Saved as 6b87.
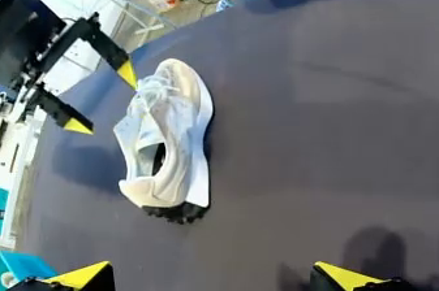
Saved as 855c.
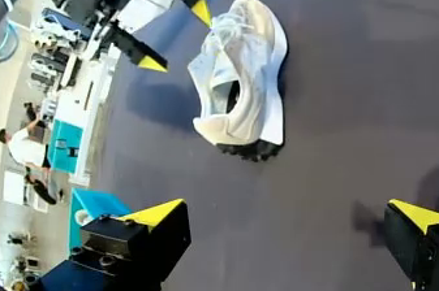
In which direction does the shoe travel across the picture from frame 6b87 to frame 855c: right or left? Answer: Right
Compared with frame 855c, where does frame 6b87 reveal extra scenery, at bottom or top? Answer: Top
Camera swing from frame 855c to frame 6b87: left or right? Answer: Right
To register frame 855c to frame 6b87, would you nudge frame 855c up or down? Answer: Down
